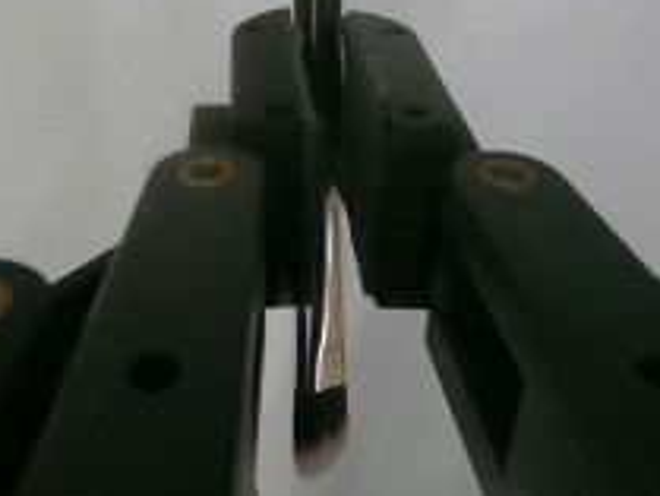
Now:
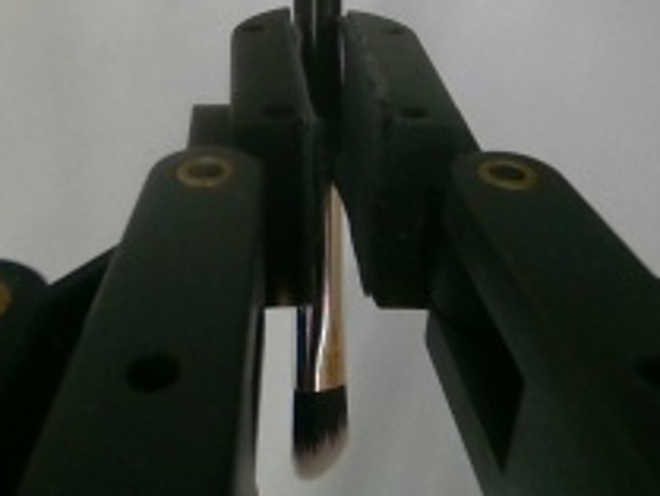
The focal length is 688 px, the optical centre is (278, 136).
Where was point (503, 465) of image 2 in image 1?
on the gripper
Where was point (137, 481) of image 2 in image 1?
on the gripper
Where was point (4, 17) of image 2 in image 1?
out of view
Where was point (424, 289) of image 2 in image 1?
on the gripper
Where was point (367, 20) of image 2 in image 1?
on the gripper
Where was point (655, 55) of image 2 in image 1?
out of view
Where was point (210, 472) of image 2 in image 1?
on the gripper
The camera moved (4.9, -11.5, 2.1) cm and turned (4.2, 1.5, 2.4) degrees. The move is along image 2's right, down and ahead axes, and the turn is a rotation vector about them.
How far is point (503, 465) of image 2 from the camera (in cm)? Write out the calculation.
In image 1: it moves with the camera, so can't triangulate
Depth by eye ≈ 7.0 cm
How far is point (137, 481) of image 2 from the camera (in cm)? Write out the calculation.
In image 1: it moves with the camera, so can't triangulate
Depth by eye ≈ 4.7 cm
